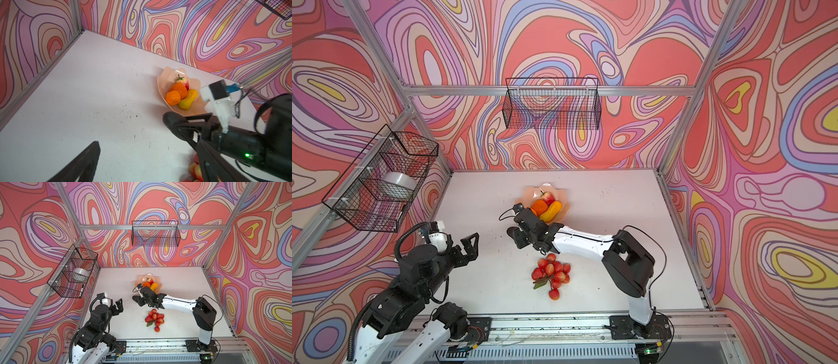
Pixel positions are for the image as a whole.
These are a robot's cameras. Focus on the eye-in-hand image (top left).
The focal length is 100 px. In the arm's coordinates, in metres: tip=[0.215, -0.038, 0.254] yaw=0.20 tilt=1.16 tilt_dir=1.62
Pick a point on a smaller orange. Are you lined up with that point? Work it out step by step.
Smaller orange: pixel (173, 97)
Spot straight below the gripper: (114, 166)
Gap right in the picture ≈ 0.175 m
Gap up in the picture ≈ 0.204 m
Picture right, in the arm's axes = (cos(yaw), sin(yaw)) = (cos(0.20), sin(0.20)) = (0.980, 0.199)
Picture up, in the arm's axes = (-sin(yaw), cos(yaw)) = (-0.199, 0.980)
Move = gap right × picture right + gap up × picture up = 0.175 × (0.980, 0.199) + 0.204 × (-0.199, 0.980) = (0.131, 0.235) m
New position = tip + move = (0.215, -0.038) + (0.131, 0.235) = (0.346, 0.197) m
Length of the move = √(0.131² + 0.235²) = 0.269 m
Lined up (within 0.02 m)? 0.269 ≥ 0.02, so no
